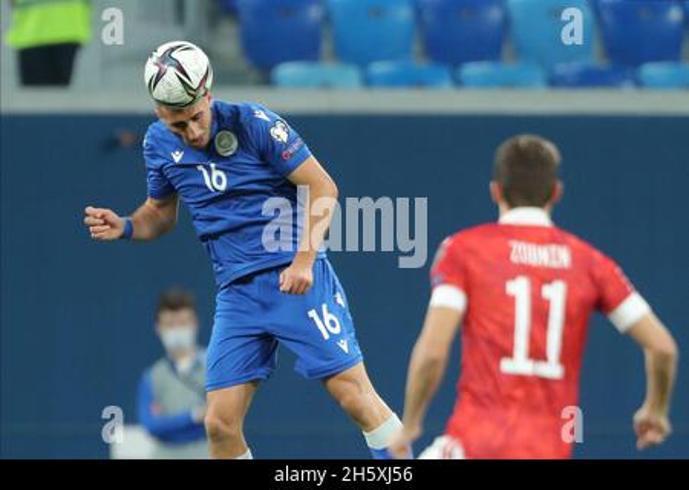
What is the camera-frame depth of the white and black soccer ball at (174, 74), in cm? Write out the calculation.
Edge pixels: (143, 75), (213, 75)
Real size parallel to the image plane ≈ 28.9 cm
Size in pixels = 213 - 143 = 70 px
Focal length ≈ 1890 px
Distance = focal length * real size / size in pixels = 1890 * 28.9 / 70 = 780.3 cm
